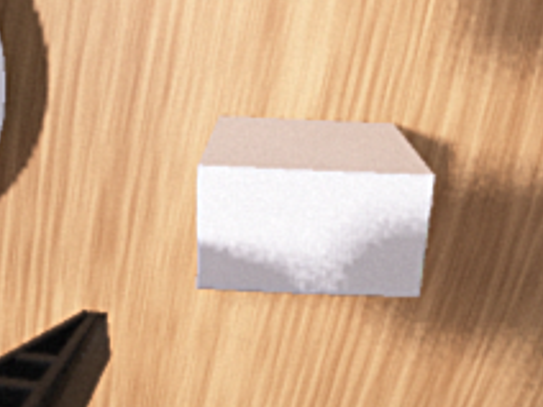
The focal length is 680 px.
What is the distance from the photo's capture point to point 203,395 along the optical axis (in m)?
0.282

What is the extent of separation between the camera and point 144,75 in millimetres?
239

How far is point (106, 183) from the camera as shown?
0.252 meters

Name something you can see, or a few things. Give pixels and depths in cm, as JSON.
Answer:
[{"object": "box", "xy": [311, 208], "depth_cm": 18.1}]

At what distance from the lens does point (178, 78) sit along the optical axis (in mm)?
239
